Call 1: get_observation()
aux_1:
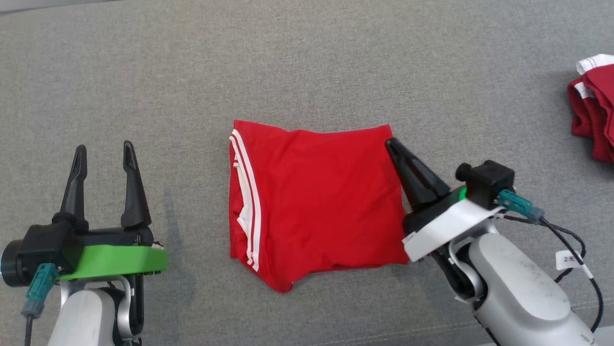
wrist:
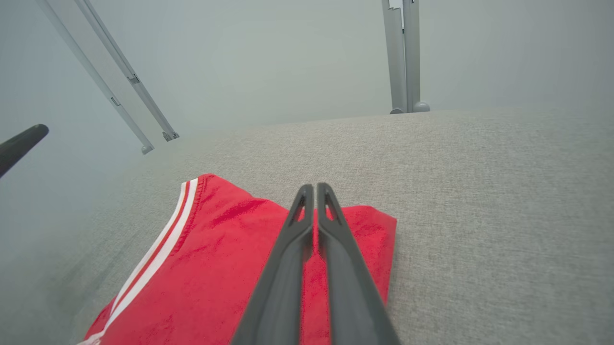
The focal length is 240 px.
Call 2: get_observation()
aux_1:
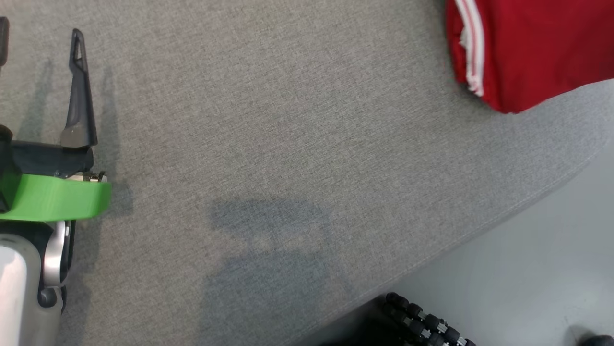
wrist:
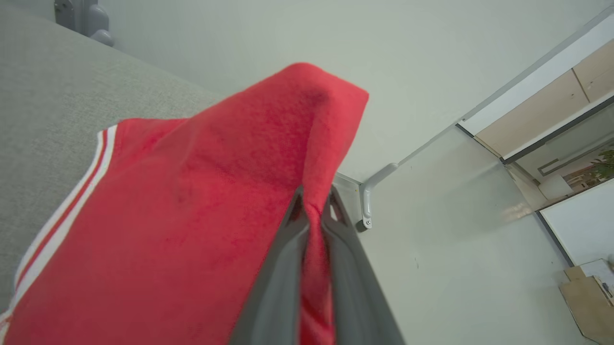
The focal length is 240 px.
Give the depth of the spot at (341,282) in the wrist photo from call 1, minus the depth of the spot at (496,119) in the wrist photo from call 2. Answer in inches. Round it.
-113 inches.

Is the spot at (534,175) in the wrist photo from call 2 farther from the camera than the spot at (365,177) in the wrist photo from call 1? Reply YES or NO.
YES.

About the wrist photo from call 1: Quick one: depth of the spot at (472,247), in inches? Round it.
Approx. 6 inches.

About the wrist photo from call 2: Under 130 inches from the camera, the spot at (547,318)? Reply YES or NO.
YES.

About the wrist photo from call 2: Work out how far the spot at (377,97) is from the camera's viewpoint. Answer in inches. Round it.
Approx. 26 inches.

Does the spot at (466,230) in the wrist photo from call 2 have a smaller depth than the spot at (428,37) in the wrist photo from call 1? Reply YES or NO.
NO.

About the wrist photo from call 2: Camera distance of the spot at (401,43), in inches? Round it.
Approx. 22 inches.

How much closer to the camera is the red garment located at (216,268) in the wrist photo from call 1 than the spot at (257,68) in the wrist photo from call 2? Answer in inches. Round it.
17 inches.

